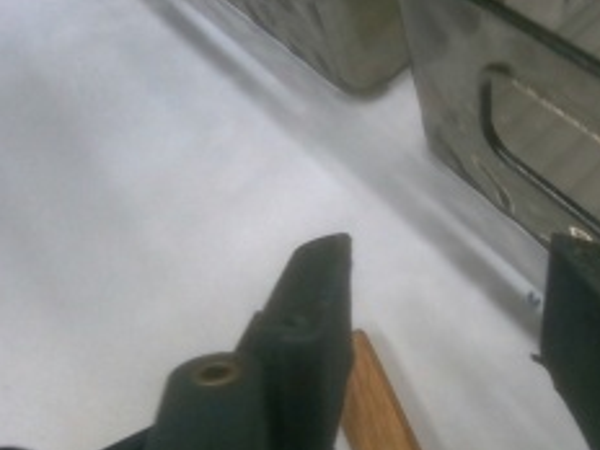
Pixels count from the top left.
Need the camera-distance difference: the spot at pixel (213, 275) minus the spot at pixel (283, 391).

Approximately 11.4 cm.

Is the spot at pixel (115, 29) more than 33 cm from where the picture was taken?

no

farther from camera: the spot at pixel (252, 358) or the spot at pixel (461, 327)?

The more distant is the spot at pixel (461, 327).

Find the depth of the spot at pixel (469, 249).

16.2 cm.

is the spot at pixel (464, 412) closer than 10 cm to the camera

no

